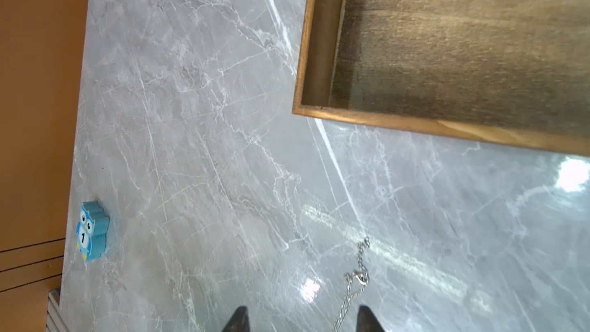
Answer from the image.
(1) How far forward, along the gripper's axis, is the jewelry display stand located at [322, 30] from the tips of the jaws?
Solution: 5.1 in
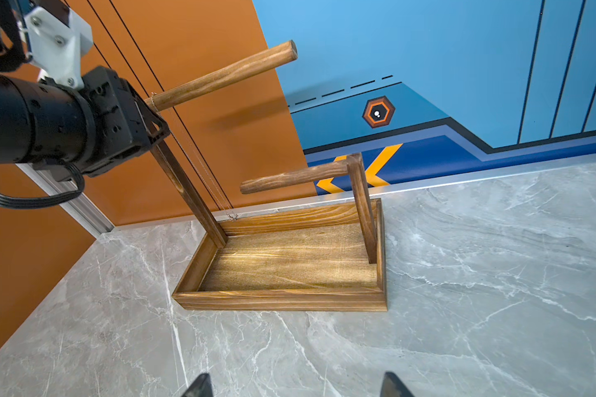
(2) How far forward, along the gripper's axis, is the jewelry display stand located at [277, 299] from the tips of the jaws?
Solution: 8.7 in
